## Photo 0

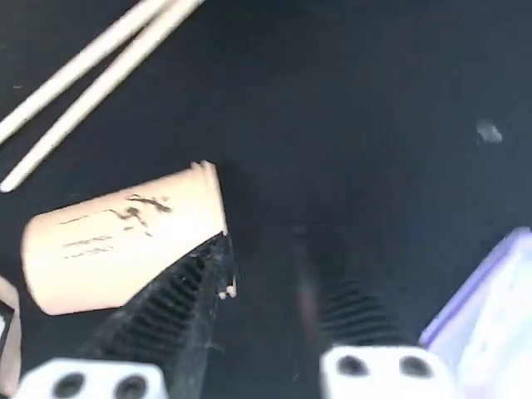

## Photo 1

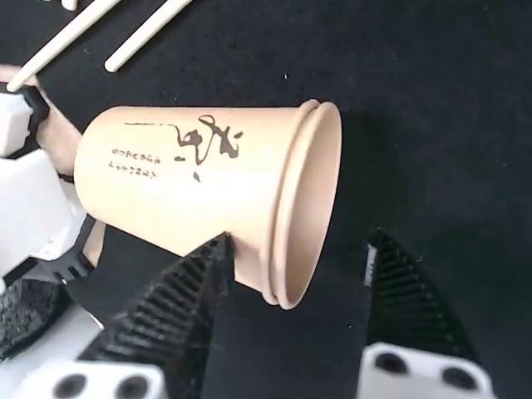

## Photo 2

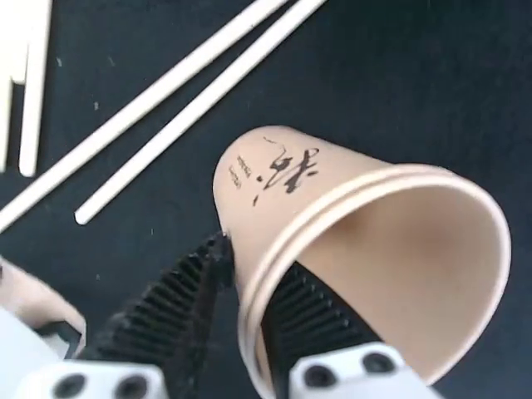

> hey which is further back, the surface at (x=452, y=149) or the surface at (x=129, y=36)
surface at (x=452, y=149)
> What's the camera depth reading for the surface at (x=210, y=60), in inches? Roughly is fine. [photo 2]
6
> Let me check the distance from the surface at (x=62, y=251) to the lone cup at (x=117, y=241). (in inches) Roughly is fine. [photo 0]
1
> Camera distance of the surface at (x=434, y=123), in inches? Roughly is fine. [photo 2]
7
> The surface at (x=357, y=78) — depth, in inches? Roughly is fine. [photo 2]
6
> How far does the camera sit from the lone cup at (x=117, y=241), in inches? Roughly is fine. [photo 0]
7
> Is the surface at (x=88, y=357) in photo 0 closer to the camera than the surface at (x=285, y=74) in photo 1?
yes
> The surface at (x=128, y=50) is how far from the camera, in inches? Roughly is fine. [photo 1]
7
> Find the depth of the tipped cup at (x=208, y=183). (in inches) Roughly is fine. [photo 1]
5
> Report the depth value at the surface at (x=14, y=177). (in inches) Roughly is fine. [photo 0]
8
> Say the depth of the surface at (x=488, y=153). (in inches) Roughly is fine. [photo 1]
6
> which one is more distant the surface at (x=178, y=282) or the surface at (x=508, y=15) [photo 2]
surface at (x=508, y=15)
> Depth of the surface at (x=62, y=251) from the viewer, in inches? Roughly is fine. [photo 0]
7
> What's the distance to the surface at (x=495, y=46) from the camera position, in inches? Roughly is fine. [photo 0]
11
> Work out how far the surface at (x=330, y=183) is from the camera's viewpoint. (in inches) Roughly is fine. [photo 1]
7
